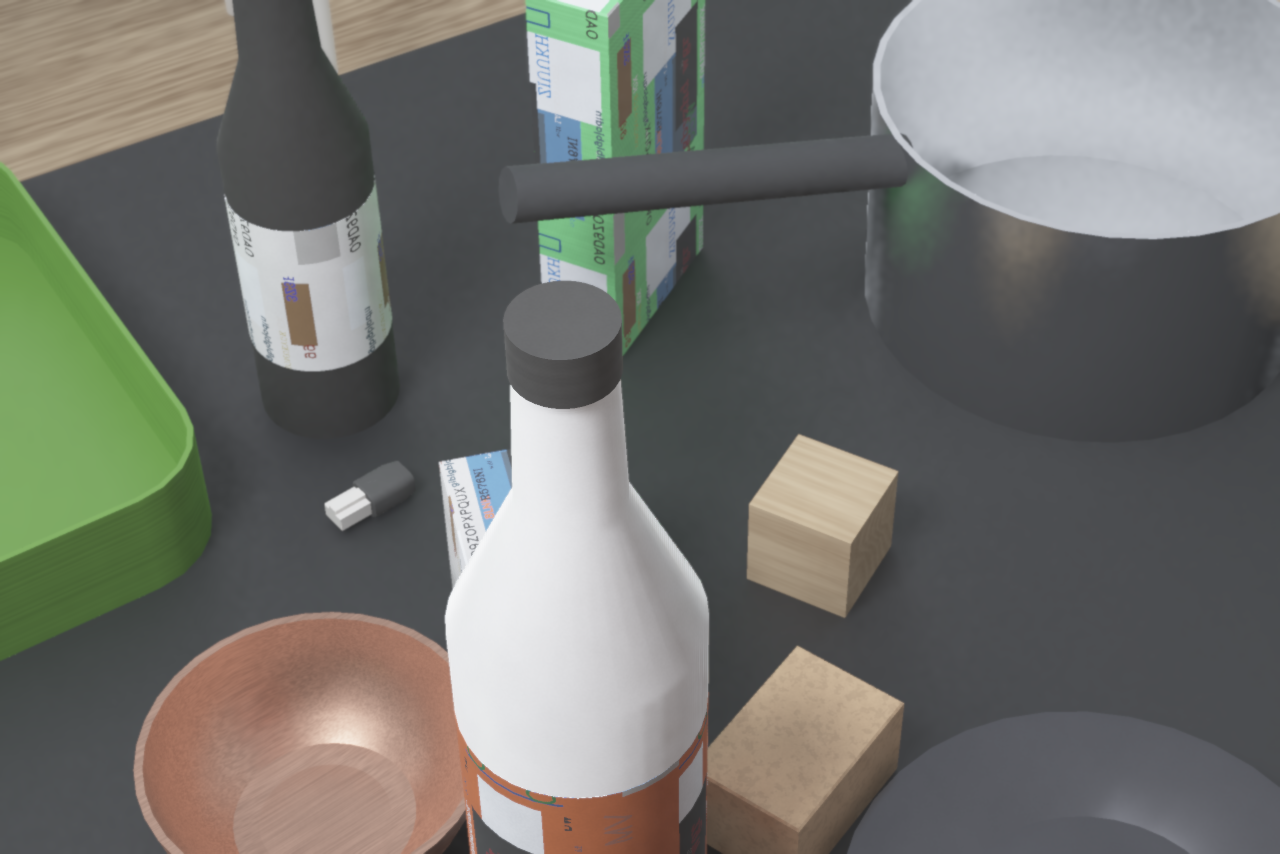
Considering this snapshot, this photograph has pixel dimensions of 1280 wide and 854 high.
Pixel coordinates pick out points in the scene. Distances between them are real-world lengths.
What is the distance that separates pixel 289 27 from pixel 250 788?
0.28m

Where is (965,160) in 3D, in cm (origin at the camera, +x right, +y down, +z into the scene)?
(15.5, -12.7, 108.5)

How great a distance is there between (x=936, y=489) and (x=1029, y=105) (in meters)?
0.23

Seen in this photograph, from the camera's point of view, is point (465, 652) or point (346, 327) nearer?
point (465, 652)

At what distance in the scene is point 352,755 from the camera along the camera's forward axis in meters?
0.85

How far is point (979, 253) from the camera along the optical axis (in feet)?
3.00

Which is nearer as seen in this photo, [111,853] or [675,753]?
[675,753]

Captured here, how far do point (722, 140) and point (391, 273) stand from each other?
0.598ft

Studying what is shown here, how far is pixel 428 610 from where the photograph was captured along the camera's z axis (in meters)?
0.90

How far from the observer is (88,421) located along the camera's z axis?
38.46 inches

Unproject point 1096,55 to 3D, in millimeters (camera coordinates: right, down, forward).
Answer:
(212, -172, 1056)

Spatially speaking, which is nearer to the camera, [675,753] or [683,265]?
[675,753]

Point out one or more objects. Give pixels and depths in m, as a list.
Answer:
- box (800, 760): 0.799 m
- bottle (577, 618): 0.618 m

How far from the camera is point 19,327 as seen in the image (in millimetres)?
1020

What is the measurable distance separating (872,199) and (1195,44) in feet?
0.58

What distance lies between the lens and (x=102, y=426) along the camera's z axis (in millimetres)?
975

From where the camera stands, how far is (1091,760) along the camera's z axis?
0.83 m

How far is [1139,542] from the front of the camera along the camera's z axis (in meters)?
0.92
